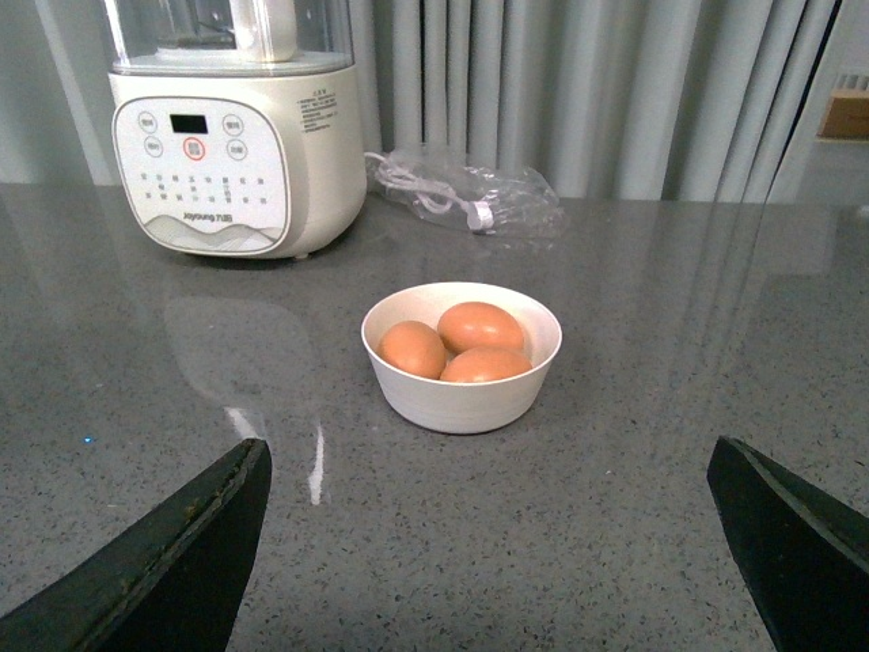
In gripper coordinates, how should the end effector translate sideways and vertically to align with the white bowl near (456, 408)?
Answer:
right by 0.3 cm / down by 10.9 cm
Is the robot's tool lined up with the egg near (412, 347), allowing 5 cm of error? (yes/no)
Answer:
no
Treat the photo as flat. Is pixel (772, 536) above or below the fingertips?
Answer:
below
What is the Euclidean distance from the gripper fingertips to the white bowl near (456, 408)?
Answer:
~18.9 cm
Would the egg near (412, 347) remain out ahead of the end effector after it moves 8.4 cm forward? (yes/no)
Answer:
yes
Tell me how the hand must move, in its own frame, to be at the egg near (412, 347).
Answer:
left by 2.2 cm / down by 9.6 cm / forward by 19.4 cm
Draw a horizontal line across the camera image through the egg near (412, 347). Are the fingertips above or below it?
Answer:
below
